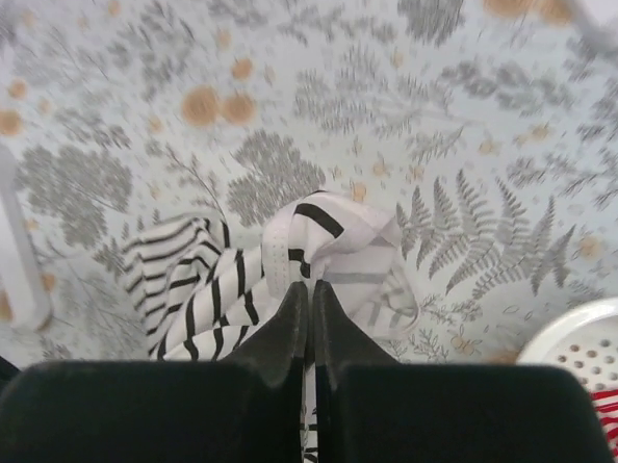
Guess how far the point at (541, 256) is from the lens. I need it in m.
0.315
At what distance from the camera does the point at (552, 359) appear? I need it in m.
0.303
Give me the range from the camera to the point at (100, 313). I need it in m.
0.419
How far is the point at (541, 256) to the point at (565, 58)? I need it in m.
0.158
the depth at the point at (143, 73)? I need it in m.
0.423
